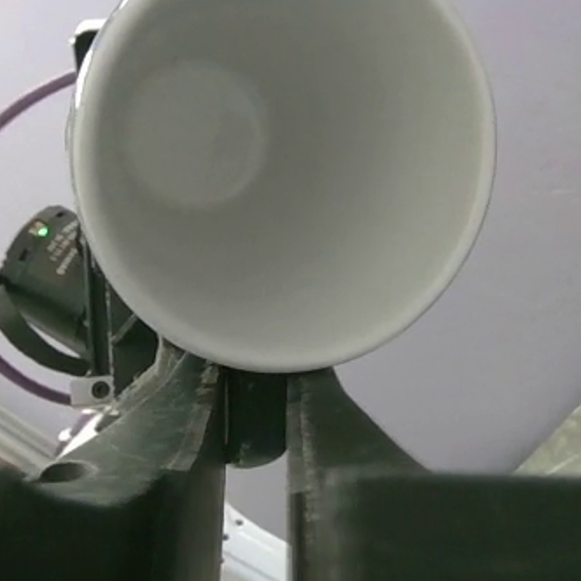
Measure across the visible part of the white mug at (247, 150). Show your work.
Real span ≈ 6.5 cm
Edge pixels: (72, 173), (492, 120)
Span in pixels = √((492 - 72)² + (173 - 120)²) = 423 px
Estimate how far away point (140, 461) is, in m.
0.078
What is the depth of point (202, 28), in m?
0.128
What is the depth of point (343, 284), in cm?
12.7
